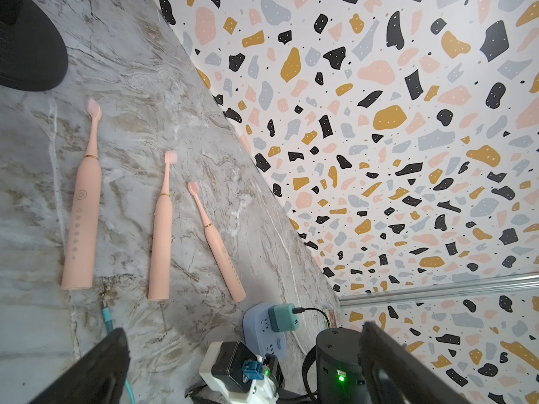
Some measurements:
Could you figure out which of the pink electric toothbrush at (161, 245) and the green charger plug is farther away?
the green charger plug
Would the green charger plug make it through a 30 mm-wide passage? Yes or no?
no
